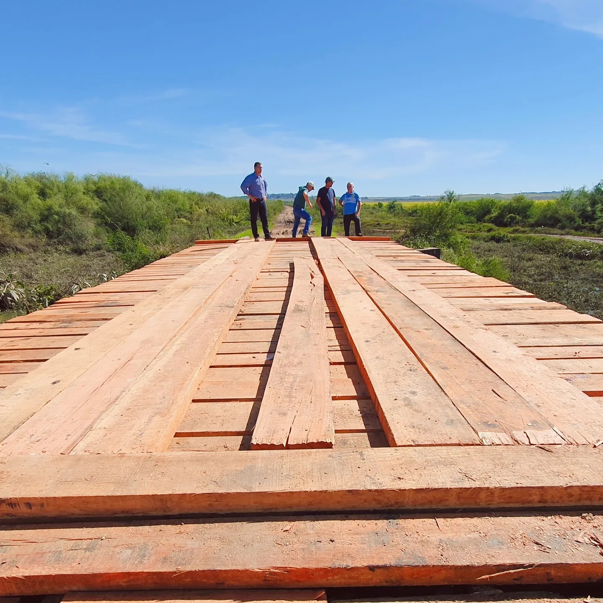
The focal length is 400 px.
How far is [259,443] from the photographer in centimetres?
113

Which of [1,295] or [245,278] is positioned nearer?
[245,278]

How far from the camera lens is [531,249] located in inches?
842

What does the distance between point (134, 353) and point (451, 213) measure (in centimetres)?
1964

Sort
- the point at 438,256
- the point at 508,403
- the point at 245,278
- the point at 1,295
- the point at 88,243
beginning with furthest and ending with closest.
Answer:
the point at 88,243 > the point at 1,295 > the point at 438,256 > the point at 245,278 > the point at 508,403

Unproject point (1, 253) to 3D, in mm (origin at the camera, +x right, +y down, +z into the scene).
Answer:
(-12560, -2025, 16562)

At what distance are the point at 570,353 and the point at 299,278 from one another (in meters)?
1.91

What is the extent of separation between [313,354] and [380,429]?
49 cm

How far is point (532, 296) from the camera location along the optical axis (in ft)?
8.75

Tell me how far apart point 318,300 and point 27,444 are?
171cm

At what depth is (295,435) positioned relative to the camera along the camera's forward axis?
1.16 meters

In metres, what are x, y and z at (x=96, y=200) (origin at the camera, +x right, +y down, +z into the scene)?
(-11.67, -5.77, 22.56)

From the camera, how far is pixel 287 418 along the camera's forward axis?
4.07 ft

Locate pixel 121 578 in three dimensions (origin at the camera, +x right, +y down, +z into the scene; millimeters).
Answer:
(-375, 578, 825)

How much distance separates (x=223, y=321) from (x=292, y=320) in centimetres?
37

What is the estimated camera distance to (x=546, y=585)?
0.86 meters

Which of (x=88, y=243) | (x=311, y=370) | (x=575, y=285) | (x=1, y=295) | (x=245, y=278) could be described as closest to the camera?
(x=311, y=370)

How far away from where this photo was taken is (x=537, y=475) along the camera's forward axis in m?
0.99

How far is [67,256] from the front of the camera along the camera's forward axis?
16547mm

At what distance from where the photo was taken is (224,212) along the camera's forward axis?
34.5 metres

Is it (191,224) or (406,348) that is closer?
(406,348)

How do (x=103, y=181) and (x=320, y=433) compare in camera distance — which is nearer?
(x=320, y=433)

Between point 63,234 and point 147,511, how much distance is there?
20.9 metres
